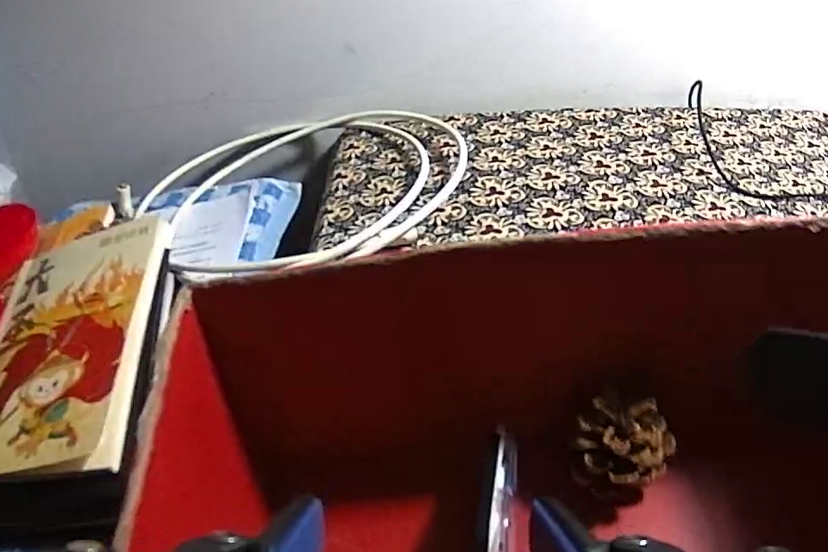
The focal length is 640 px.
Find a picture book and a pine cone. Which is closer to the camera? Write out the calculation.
Picture book: at (56, 381), depth: about 34.5 cm
Pine cone: at (622, 443), depth: about 26.8 cm
Compare the depths: 26.8 < 34.5
Answer: pine cone
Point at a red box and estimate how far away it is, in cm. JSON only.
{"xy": [363, 385], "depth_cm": 27.6}
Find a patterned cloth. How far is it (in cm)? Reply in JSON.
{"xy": [545, 171], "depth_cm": 49.0}
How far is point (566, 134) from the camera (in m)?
0.528
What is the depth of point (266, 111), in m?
0.568
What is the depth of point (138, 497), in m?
0.171
